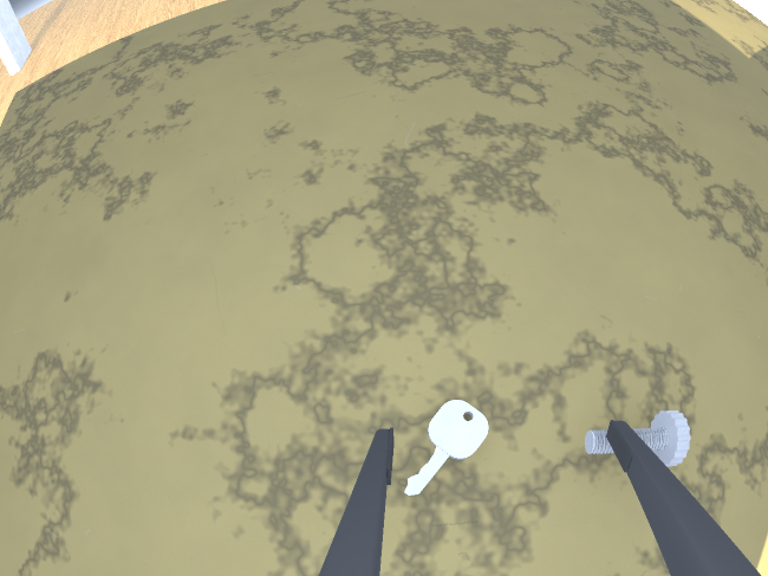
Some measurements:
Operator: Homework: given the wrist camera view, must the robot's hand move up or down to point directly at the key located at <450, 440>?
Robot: down
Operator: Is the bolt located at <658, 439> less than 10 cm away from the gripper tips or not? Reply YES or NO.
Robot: YES
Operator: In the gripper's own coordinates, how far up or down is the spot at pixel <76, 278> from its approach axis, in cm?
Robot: up 4
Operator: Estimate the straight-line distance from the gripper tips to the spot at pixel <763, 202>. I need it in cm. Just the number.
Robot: 28
